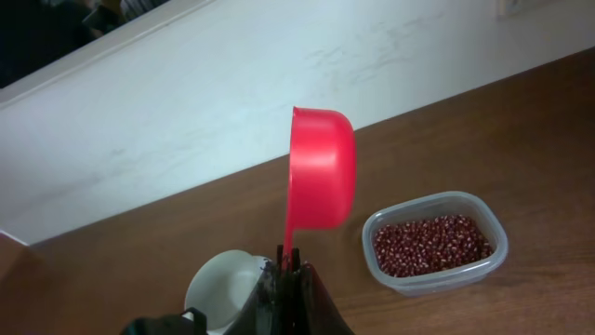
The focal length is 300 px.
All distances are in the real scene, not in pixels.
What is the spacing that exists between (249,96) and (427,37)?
0.38 m

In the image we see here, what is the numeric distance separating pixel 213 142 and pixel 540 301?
0.65m

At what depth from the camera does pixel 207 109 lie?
0.67 meters

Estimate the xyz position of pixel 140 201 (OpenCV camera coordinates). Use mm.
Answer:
(-430, 96, 838)

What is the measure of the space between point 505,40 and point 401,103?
0.23 metres

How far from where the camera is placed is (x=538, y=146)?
1.619ft

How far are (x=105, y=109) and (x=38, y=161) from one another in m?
0.26

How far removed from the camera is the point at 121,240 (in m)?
0.76

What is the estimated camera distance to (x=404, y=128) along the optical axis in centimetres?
65.4

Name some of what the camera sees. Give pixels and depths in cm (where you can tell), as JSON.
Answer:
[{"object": "beans", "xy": [429, 244], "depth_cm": 39.7}, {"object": "orange-red scoop", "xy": [320, 167], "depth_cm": 9.6}, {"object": "clear tub", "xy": [437, 278]}]

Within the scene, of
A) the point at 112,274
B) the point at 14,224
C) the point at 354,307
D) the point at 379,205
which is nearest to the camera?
the point at 354,307

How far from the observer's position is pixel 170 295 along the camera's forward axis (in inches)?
22.40

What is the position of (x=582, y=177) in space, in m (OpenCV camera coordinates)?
(0.413, 0.015, 0.430)

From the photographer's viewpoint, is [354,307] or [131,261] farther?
[131,261]

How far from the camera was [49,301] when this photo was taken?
2.288ft

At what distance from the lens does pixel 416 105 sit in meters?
0.68

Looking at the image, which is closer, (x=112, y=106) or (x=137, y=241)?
(x=112, y=106)

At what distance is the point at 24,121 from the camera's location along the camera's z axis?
2.214ft
